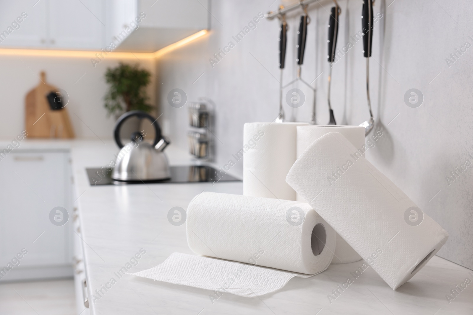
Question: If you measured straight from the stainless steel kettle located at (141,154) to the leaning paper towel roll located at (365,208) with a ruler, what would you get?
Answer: 1.05 metres

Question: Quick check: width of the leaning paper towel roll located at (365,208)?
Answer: 0.12 metres

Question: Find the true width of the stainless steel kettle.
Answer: 0.21 metres

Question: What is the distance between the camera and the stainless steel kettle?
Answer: 2.03 metres

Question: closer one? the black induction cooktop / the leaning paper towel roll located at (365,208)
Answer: the leaning paper towel roll

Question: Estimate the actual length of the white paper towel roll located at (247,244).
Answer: 0.35 metres

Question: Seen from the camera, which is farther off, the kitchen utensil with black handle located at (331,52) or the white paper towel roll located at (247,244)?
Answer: the kitchen utensil with black handle

